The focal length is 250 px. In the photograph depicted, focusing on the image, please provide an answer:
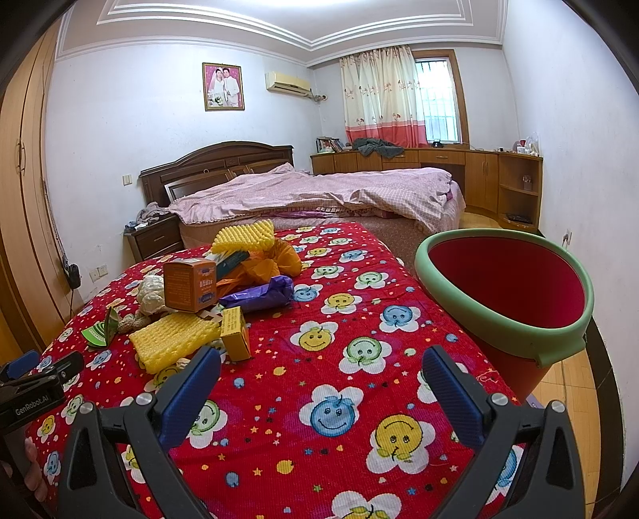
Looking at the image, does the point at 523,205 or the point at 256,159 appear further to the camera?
the point at 256,159

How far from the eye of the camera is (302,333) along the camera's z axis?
20.2 centimetres

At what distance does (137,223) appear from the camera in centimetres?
156.3

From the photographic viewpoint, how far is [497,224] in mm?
2098

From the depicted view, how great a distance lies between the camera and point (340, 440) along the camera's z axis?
112 millimetres

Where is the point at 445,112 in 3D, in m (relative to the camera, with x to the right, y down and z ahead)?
(1.768, -2.329, 2.537)

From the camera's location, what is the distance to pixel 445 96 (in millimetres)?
2394

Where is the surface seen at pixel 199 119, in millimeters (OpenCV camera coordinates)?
(-1264, -1655, 1935)

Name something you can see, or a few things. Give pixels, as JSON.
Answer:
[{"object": "yellow foam net", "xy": [174, 339]}]

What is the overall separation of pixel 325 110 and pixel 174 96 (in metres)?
2.559

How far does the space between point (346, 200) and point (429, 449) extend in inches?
37.64

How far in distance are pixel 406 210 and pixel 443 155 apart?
97.62 inches

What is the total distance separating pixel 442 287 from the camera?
0.203 meters

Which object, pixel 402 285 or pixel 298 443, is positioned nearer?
pixel 298 443

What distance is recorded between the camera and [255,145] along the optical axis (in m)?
2.581

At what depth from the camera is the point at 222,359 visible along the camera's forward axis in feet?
0.588

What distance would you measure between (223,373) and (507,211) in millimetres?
2921

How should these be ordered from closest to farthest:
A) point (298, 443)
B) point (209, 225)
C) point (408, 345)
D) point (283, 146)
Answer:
point (298, 443)
point (408, 345)
point (209, 225)
point (283, 146)
